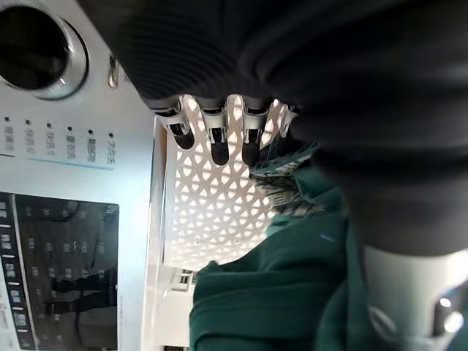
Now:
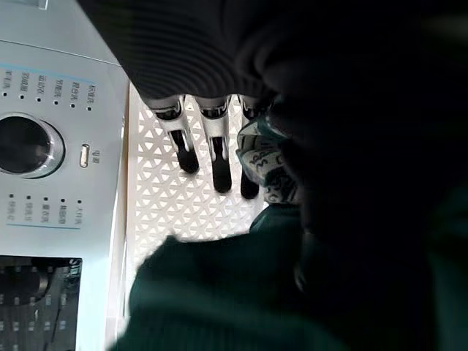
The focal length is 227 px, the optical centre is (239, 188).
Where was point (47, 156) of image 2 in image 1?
[65, 67]
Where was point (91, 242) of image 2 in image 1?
[127, 186]
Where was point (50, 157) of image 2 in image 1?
[69, 69]
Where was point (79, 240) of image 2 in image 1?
[113, 183]
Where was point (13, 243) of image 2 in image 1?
[38, 181]
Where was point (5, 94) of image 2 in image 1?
out of view
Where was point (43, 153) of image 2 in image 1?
[60, 64]
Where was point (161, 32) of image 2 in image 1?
on the gripper
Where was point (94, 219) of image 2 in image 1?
[129, 158]
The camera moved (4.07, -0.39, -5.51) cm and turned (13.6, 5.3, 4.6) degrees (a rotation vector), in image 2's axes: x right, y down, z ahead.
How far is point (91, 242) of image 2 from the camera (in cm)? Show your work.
Same point in image 1: (127, 186)
Lens distortion: small
With the camera's turn undone = (127, 186) rotated by (-13.6, -5.3, -4.6) degrees = (98, 253)
Disparity in y = 253 - 242 = 11 px
Pixels from centre = 253 - 188 = 65 px
Depth = (focal length * move down - pixels from centre * move ahead) / disparity = (227 * (-0.39) - 65 * (-5.51)) / 11 = (-88.53 - (-358.15)) / 11 = 269.62 / 11 = 24.5 cm
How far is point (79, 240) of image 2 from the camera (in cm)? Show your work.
Same point in image 1: (113, 183)
Lens distortion: small
With the camera's turn undone = (113, 183) rotated by (-13.6, -5.3, -4.6) degrees = (82, 251)
Disparity in y = 251 - 240 = 11 px
Pixels from centre = 251 - 188 = 63 px
Depth = (focal length * move down - pixels from centre * move ahead) / disparity = (227 * (-0.39) - 63 * (-5.51)) / 11 = (-88.53 - (-347.13)) / 11 = 258.6 / 11 = 23.5 cm
